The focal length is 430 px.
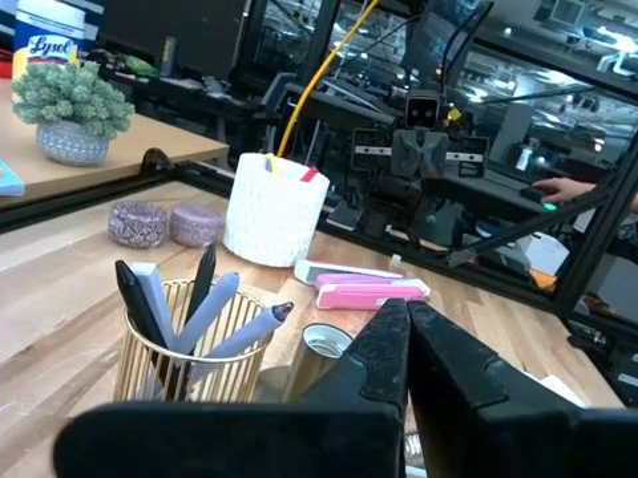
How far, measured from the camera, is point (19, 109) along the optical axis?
62.0 centimetres

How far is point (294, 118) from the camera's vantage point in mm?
1076

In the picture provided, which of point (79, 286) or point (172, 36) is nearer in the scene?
point (79, 286)

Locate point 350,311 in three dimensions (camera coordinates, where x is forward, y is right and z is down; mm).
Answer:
(517, 39, 87)

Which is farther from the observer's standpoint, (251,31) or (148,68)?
(251,31)

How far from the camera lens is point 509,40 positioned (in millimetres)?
2608

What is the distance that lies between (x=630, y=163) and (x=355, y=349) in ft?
2.459

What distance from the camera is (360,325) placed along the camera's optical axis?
491 millimetres

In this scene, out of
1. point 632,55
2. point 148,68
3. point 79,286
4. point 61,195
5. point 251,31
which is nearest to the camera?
point 79,286

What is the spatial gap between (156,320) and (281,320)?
0.064m

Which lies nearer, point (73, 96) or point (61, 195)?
point (61, 195)

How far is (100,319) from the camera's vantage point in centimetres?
37.4

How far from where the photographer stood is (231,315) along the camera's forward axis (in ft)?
0.894

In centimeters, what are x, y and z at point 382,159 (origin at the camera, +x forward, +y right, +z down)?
(57.7, 8.6, -10.6)

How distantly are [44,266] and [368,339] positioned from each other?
43.7 centimetres

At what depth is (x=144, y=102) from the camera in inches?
85.45

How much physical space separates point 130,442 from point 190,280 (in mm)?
238

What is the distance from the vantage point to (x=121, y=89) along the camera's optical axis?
2099 mm

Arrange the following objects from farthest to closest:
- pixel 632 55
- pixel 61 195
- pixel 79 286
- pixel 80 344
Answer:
pixel 632 55, pixel 61 195, pixel 79 286, pixel 80 344

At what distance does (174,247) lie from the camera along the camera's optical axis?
53.8cm

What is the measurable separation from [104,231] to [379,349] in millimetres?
519

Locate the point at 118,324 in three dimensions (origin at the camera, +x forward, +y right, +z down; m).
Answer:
(0.375, -0.168, 0.072)

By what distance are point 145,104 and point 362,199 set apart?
5.866 feet
